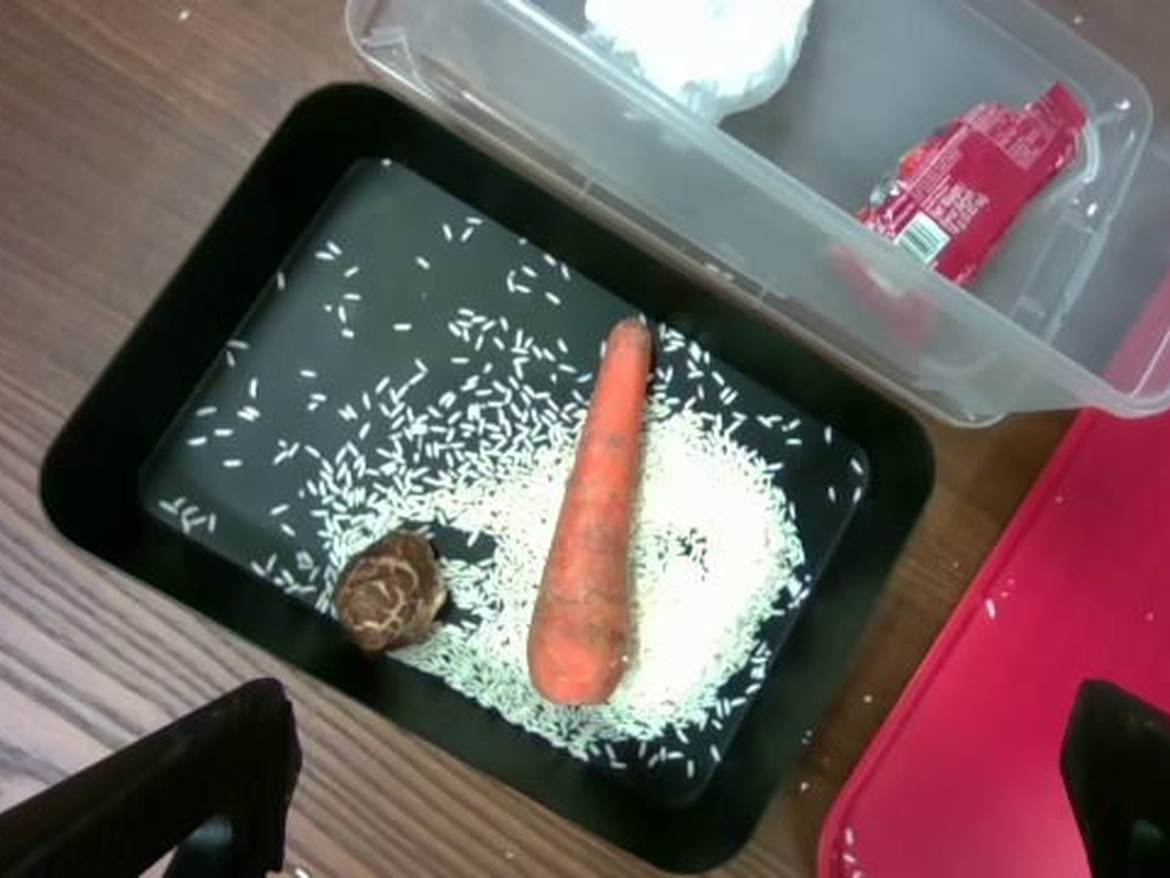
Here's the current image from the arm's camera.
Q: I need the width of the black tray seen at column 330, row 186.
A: 189mm
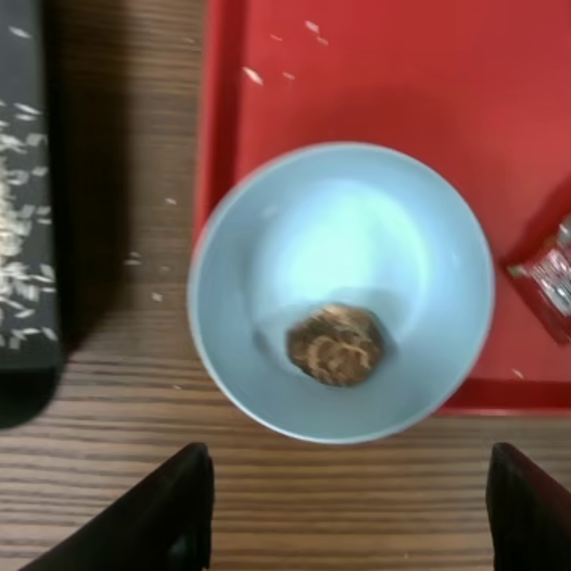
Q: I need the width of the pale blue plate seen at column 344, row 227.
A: 119mm
